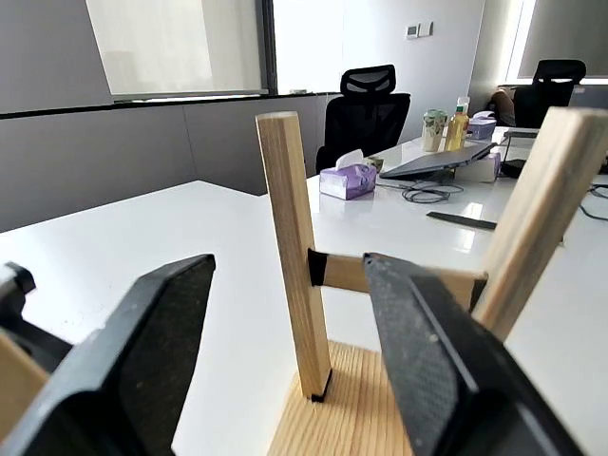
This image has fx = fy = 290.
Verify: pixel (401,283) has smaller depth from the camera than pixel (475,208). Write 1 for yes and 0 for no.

1

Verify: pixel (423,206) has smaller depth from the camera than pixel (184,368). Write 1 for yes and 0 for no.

0

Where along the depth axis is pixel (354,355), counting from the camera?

10.6 inches

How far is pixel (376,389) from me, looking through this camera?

9.4 inches

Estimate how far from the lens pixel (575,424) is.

8.1 inches

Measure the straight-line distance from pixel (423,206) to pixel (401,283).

22.9 inches

